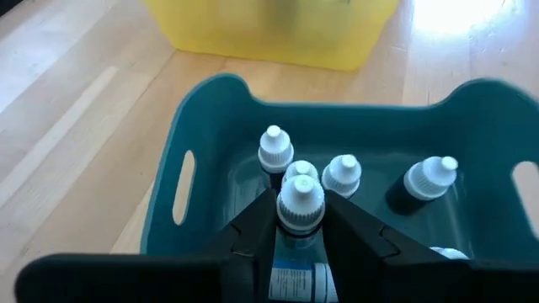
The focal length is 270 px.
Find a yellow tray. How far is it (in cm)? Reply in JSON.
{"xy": [278, 38], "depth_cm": 20.3}
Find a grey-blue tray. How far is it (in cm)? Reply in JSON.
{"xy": [198, 126], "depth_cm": 12.9}
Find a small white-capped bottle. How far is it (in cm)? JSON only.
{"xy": [301, 202], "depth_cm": 8.4}
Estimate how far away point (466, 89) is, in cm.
12.6
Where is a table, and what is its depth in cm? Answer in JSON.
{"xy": [68, 126], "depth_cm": 19.5}
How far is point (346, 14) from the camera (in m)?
0.17
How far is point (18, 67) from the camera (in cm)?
22.9
